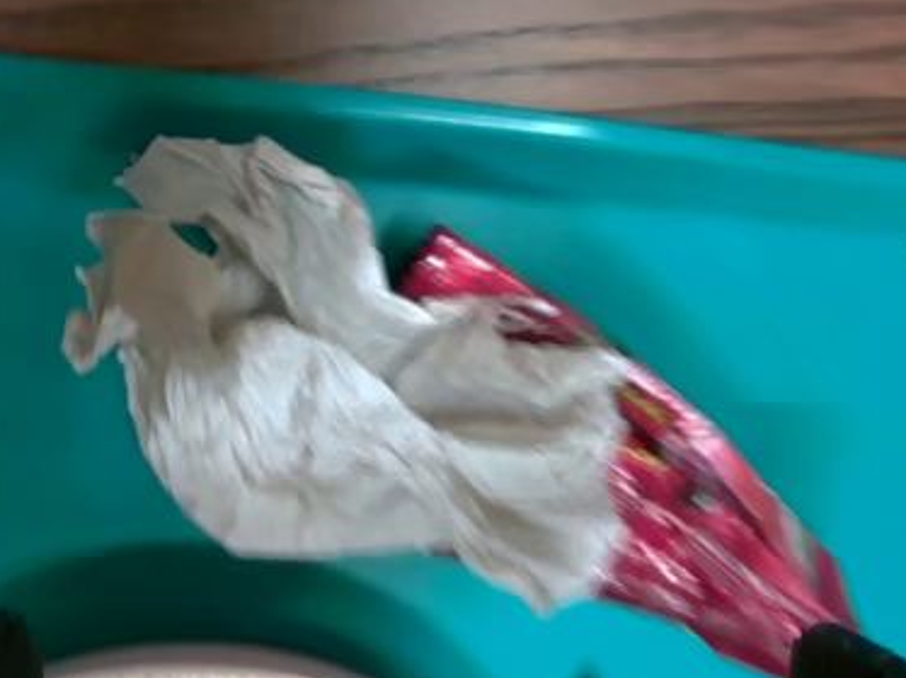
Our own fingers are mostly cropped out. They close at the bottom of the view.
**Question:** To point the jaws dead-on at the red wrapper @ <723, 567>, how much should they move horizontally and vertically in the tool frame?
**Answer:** right 6.4 cm, down 3.5 cm

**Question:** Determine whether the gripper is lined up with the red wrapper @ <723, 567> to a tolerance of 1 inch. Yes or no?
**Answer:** no

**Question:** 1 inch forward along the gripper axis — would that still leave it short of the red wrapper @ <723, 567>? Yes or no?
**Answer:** yes

